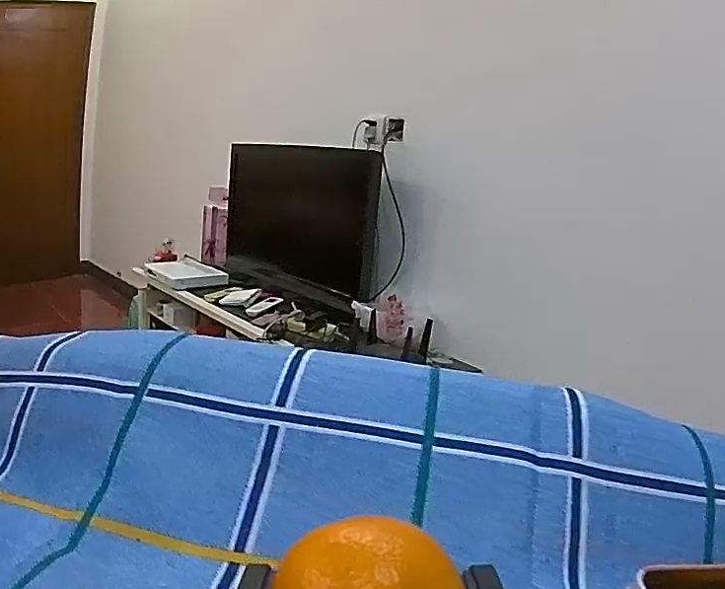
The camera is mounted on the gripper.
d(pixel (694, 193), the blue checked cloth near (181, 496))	1243 millimeters
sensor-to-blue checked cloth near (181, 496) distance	271 millimeters
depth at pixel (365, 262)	1761 millimeters
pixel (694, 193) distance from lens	1163 millimeters
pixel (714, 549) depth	254 millimeters
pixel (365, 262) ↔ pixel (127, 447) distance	1486 millimeters
